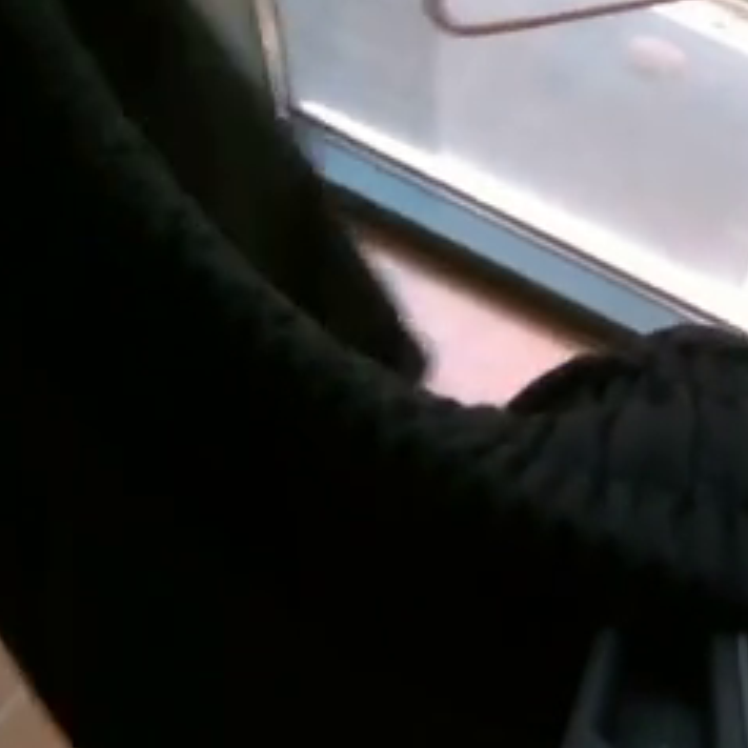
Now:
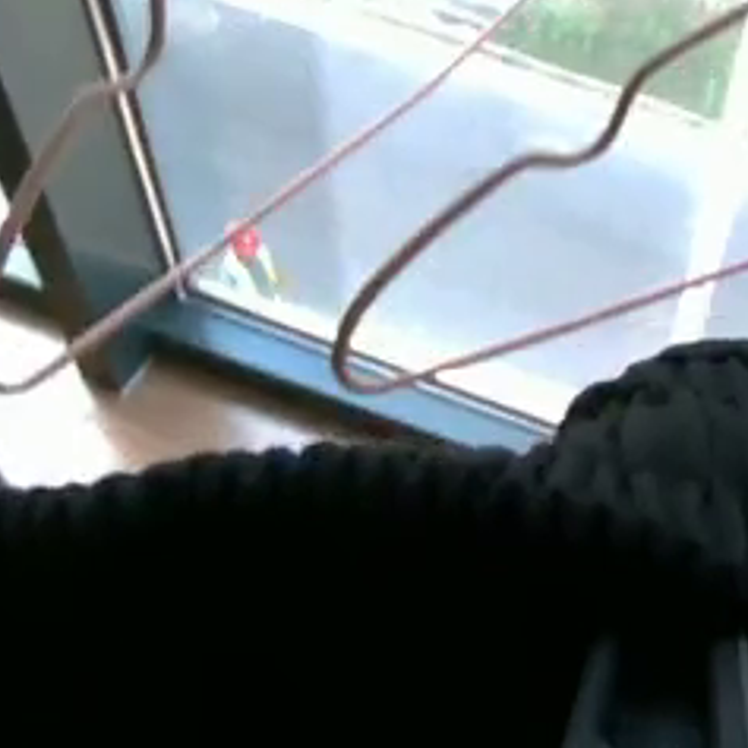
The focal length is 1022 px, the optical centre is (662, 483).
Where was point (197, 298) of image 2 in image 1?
[301, 119]
